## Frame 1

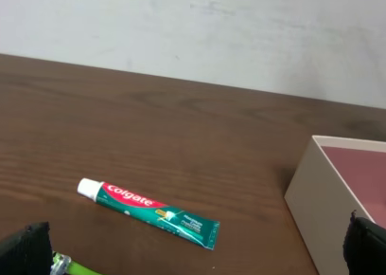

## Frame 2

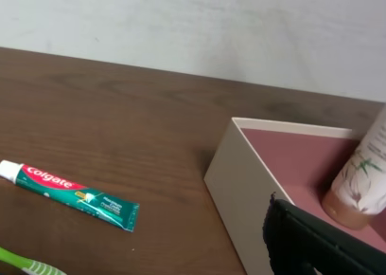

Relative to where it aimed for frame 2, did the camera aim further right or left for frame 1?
Left
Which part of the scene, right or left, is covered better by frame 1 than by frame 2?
Left
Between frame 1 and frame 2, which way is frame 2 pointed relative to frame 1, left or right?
Right
